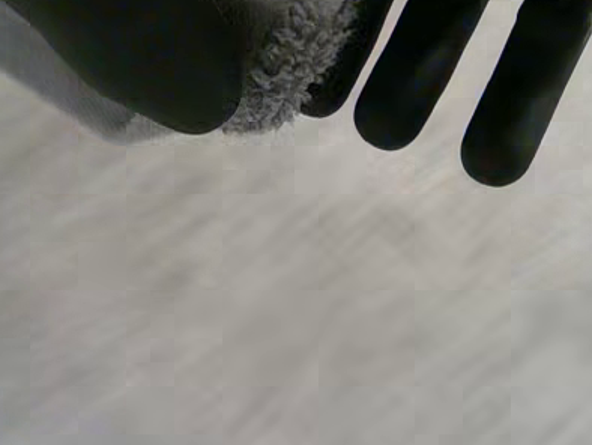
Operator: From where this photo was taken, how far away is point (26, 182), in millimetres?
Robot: 526 millimetres
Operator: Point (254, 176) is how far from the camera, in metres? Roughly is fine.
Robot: 0.53 metres
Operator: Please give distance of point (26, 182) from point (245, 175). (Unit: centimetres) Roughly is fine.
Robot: 19 centimetres
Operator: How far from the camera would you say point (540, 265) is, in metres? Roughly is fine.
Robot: 0.51 metres
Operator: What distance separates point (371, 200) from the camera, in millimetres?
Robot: 526 millimetres
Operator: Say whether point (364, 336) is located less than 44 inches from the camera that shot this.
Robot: yes
